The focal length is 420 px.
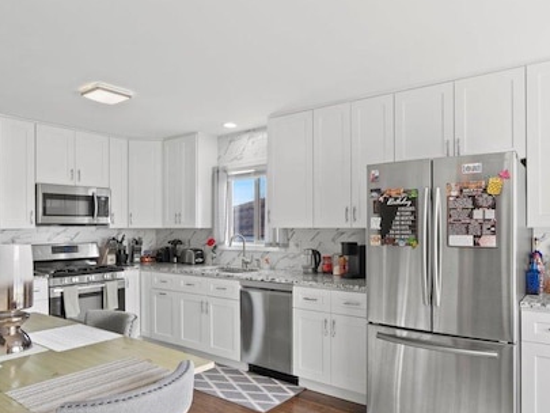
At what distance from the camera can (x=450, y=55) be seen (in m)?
2.61

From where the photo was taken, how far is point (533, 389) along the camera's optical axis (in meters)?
2.28

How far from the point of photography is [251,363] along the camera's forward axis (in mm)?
3698

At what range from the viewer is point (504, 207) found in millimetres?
2302

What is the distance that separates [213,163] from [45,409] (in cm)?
388

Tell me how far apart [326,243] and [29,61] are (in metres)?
2.65

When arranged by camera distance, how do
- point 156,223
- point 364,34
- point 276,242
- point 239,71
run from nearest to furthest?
point 364,34
point 239,71
point 276,242
point 156,223

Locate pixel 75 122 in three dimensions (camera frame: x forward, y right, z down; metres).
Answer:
(4.44, -1.98, -0.82)

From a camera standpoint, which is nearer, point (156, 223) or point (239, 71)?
point (239, 71)

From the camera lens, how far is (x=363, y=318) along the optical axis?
3.01 meters

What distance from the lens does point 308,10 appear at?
2.15m

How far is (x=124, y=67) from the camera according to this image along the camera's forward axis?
9.69ft

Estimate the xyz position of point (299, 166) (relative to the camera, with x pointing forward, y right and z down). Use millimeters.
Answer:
(3776, 225, -348)

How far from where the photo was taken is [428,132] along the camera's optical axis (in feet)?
10.1

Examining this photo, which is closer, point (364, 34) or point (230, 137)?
point (364, 34)

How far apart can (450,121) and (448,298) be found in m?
1.29

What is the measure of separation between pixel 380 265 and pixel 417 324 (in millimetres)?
436

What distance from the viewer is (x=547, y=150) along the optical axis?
2596 mm

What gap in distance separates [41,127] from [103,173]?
2.45ft

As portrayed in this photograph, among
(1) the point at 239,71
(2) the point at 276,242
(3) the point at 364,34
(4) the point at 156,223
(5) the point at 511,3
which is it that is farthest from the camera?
(4) the point at 156,223

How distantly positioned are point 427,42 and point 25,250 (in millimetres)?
2337

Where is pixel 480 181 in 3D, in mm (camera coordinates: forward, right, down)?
(2382, 1188, -143)

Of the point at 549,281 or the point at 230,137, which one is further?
the point at 230,137
